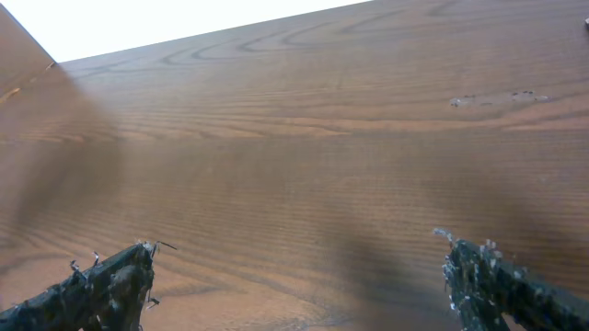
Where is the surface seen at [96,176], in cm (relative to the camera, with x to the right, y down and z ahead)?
(-26.3, 1.7, 39.9)

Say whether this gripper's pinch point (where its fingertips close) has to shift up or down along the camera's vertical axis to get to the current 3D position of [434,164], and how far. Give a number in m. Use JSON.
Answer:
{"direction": "up", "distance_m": 0.035}

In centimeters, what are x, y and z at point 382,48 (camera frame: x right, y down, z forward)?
(12.2, -15.6, 40.1)

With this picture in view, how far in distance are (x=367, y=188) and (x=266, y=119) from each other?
6.54 inches

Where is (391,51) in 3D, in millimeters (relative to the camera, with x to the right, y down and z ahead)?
(131, -149, 390)

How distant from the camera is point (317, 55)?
17.20 inches

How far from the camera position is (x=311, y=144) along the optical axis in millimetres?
320

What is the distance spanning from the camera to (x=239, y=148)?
0.350 metres

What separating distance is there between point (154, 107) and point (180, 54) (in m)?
0.175

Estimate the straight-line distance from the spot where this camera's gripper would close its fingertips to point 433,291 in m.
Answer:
0.146

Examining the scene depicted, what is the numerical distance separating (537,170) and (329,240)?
0.169 metres

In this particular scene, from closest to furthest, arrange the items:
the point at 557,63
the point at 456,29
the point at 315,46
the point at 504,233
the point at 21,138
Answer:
the point at 504,233, the point at 557,63, the point at 456,29, the point at 315,46, the point at 21,138

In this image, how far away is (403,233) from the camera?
22.7 cm

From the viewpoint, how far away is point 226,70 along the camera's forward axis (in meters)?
0.492

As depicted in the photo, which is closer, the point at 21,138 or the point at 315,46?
the point at 315,46

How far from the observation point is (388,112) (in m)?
0.317

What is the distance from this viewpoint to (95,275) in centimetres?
7.7

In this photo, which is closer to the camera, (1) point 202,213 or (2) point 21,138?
(1) point 202,213

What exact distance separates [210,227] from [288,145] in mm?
118

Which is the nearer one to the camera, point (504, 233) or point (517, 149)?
point (504, 233)

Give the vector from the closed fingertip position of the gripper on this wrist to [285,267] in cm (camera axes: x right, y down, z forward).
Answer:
(-0.5, 4.7, 14.2)

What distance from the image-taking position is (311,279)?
225 mm

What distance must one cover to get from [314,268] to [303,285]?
0.049 feet

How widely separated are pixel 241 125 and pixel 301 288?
0.223 meters

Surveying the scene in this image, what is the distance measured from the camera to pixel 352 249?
0.231 meters

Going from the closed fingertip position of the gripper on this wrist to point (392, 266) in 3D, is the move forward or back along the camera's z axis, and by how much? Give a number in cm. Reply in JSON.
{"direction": "forward", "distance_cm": 11.9}

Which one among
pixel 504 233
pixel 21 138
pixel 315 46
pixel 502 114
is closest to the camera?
pixel 504 233
